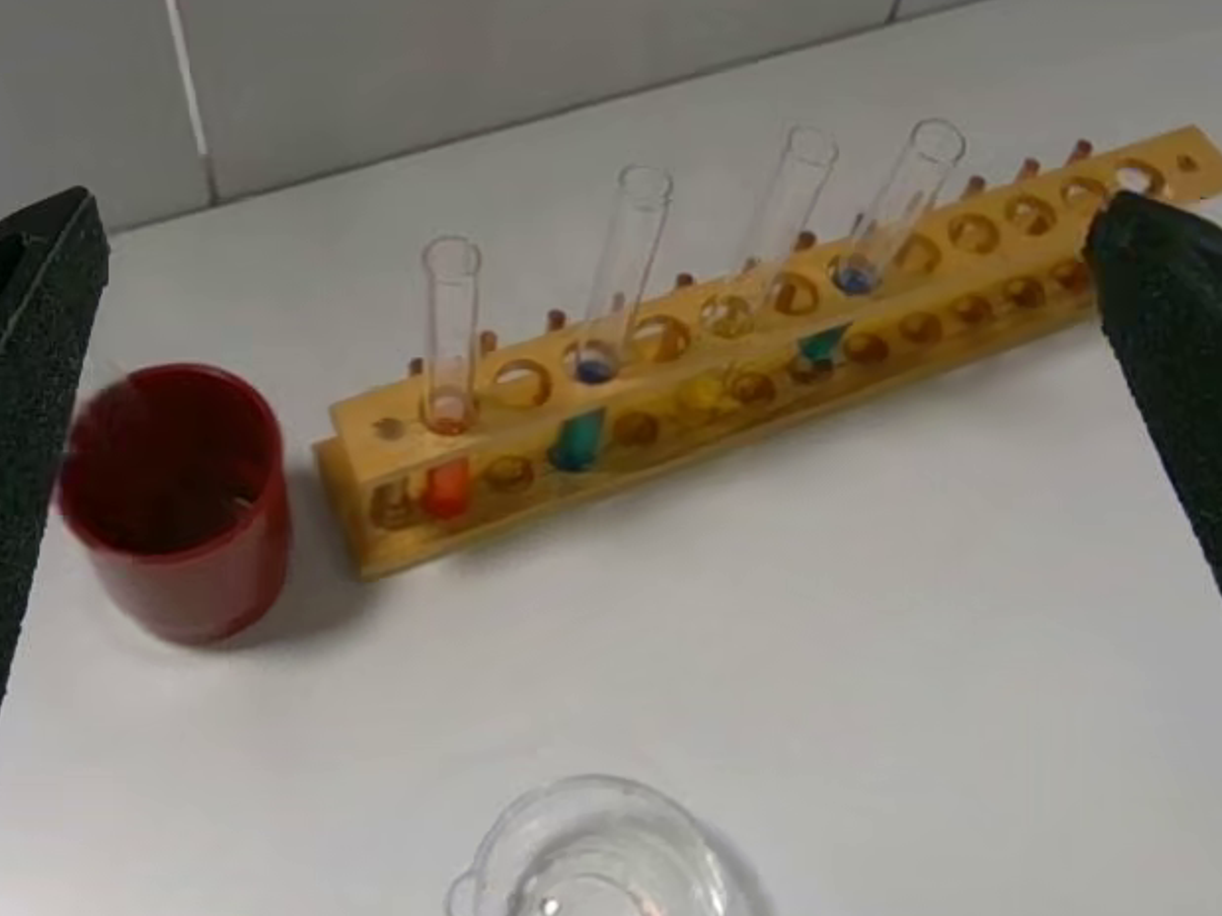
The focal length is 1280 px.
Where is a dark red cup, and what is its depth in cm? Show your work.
Position in the image: (172, 498)
Edges: (160, 366), (186, 643)
Span in pixels = sqrt((186 - 160)**2 + (643 - 366)**2) = 278 px
Physical span ~ 10.6 cm
Distance from the camera = focal length * physical span / span in pixels = 1280 * 10.6 / 278 = 48.8 cm
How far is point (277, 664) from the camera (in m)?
0.500
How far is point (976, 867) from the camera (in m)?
0.455
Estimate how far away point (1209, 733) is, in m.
0.486
